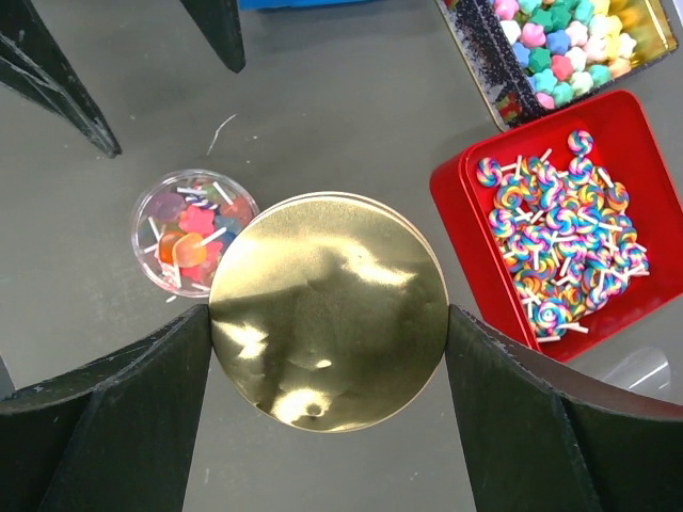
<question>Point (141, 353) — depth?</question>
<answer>About 9.8 cm.</answer>
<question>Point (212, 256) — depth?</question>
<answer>About 27.2 cm.</answer>
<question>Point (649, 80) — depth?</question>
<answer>About 43.2 cm.</answer>
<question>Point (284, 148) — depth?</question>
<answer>About 34.3 cm.</answer>
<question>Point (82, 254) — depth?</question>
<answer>About 30.5 cm.</answer>
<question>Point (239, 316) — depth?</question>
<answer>About 14.1 cm.</answer>
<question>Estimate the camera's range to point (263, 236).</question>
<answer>About 13.8 cm.</answer>
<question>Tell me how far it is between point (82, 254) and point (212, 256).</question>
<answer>About 11.1 cm.</answer>
